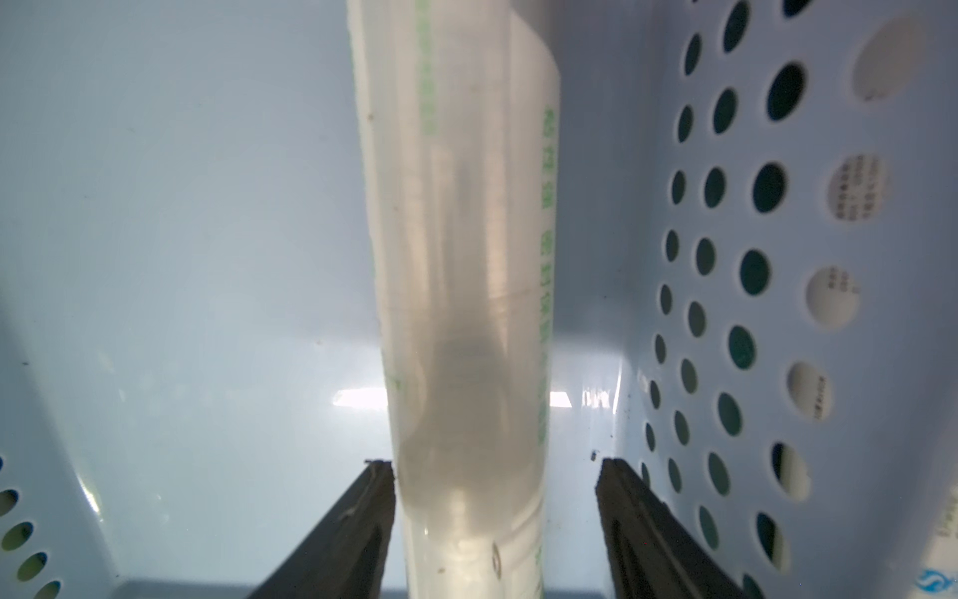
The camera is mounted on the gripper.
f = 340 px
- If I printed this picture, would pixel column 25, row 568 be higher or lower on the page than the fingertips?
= lower
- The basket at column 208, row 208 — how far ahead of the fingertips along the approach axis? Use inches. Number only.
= 2.0
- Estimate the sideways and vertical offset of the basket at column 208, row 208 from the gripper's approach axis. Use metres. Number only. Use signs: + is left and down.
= [0.101, -0.061]
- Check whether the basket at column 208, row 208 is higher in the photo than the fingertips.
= yes
